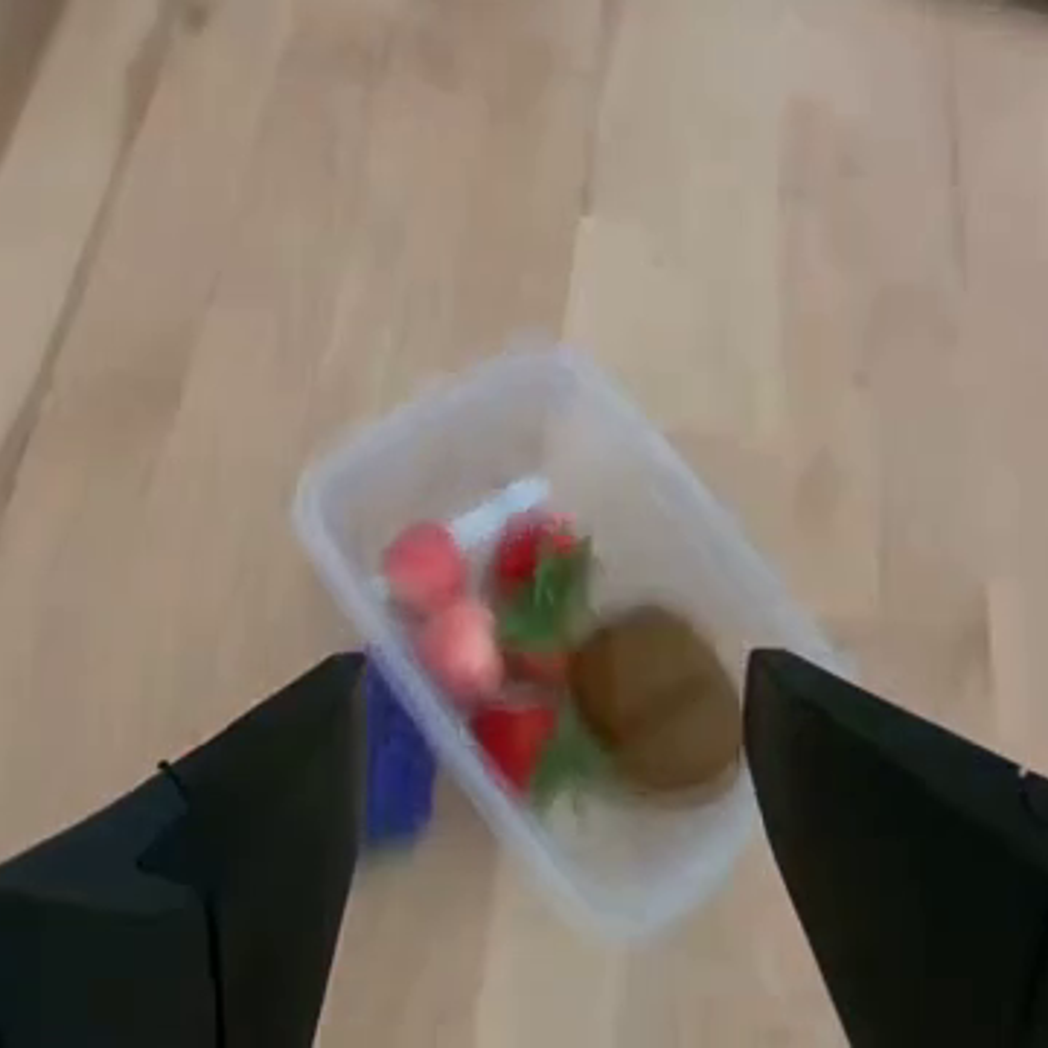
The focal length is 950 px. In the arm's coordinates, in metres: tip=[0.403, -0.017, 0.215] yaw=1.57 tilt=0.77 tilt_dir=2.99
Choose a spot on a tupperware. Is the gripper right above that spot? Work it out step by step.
Tupperware: pixel (534, 630)
Where the gripper would land: (407, 830)
Gap right in the image ≈ 0.041 m
Gap up in the image ≈ 0.063 m
Image right, in the arm's axes = (cos(yaw), sin(yaw)) = (cos(1.57), sin(1.57)) = (0.001, 1.000)
Image up, in the arm's axes = (-sin(yaw), cos(yaw)) = (-1.000, 0.001)
Move = gap right × image right + gap up × image up = 0.041 × (0.001, 1.000) + 0.063 × (-1.000, 0.001) = (-0.063, 0.041) m
Target = tip + move = (0.403, -0.017) + (-0.063, 0.041) = (0.340, 0.024) m
Distance to move = √((-0.063)² + 0.041²) = 0.075 m
Lined up (within 0.02 m)? 0.075 ≥ 0.02, so no
